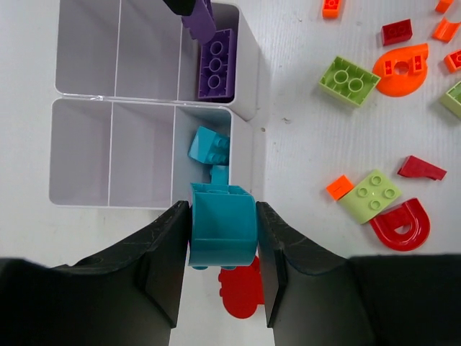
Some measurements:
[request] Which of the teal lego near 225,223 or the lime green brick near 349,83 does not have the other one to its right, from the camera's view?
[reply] the lime green brick
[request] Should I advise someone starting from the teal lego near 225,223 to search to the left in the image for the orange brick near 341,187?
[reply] no
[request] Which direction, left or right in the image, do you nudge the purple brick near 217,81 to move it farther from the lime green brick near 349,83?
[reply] left
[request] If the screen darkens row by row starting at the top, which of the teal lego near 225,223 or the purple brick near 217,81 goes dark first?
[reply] the purple brick
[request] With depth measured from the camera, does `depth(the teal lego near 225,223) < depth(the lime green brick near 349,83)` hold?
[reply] yes
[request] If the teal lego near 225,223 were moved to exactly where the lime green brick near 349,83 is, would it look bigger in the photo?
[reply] no
